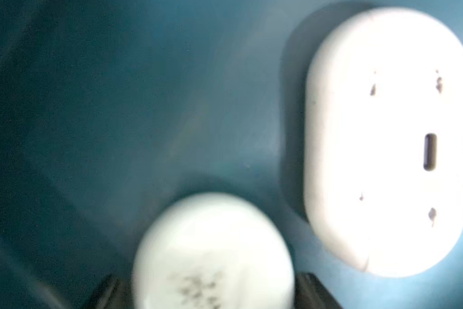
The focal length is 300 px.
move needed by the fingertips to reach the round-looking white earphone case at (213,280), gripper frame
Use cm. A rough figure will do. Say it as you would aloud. Right: zero centimetres, up: one centimetre, back: one centimetre
